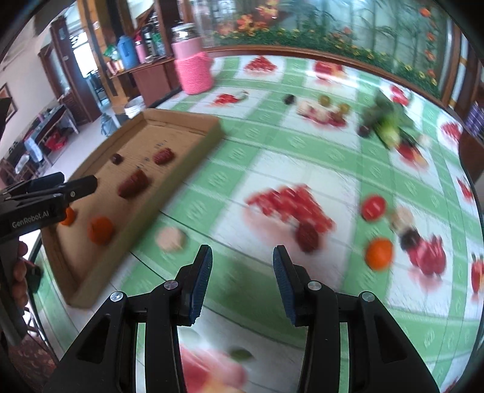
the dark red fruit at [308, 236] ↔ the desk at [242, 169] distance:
11 centimetres
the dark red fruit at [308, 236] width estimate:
2 centimetres
